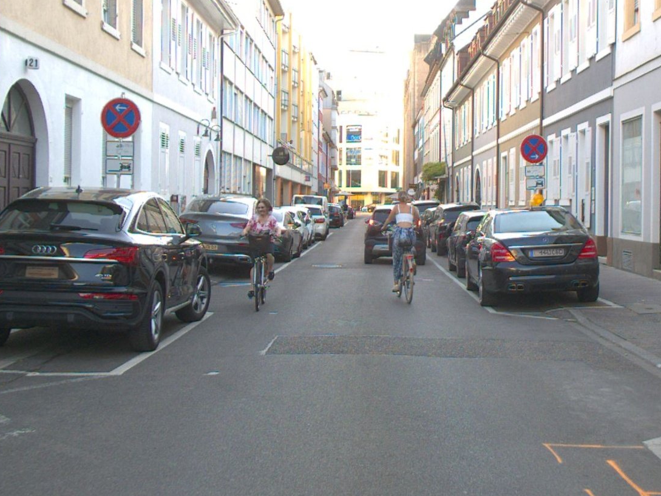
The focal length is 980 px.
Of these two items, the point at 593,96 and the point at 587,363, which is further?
the point at 593,96

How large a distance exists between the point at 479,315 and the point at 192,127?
19950 mm

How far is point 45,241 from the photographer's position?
31.8ft

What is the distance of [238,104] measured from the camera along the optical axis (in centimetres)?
4331

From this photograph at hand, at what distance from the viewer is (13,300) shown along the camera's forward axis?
965cm

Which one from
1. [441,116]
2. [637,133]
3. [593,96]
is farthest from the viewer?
[441,116]

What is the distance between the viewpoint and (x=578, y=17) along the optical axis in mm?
26329

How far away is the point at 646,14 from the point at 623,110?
8.06ft

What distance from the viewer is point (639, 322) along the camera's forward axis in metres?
13.3

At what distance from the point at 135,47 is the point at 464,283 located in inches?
399

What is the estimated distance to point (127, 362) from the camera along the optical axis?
977cm

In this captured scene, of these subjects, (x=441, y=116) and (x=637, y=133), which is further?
(x=441, y=116)

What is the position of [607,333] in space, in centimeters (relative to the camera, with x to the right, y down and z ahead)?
(348, 103, 1218)

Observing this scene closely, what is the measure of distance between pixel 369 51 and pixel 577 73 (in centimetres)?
1042

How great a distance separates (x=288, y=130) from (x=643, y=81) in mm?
54218

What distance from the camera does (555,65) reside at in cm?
2970

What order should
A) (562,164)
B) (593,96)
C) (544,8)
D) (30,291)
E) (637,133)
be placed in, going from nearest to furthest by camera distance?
(30,291), (637,133), (593,96), (562,164), (544,8)

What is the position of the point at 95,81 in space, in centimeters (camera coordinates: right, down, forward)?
(-495, -336, 2096)

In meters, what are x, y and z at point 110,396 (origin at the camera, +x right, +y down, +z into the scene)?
(-1.77, 1.14, 8.13)

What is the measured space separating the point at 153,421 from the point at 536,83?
28964 millimetres

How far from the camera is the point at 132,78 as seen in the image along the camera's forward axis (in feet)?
79.5

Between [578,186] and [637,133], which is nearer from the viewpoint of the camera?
[637,133]

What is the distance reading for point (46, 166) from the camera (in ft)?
60.0
